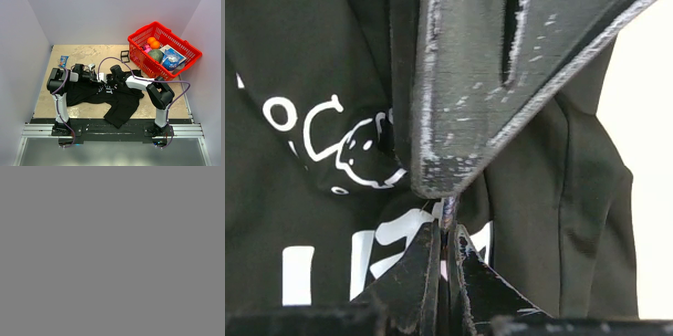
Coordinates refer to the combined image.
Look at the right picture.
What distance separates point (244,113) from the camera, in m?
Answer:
0.161 m
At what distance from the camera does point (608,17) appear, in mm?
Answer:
100 mm
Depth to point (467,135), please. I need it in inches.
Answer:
4.3 in
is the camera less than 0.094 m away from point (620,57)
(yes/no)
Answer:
no
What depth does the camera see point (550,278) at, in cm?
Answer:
20.2 cm
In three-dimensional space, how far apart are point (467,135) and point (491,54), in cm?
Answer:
2.0 cm
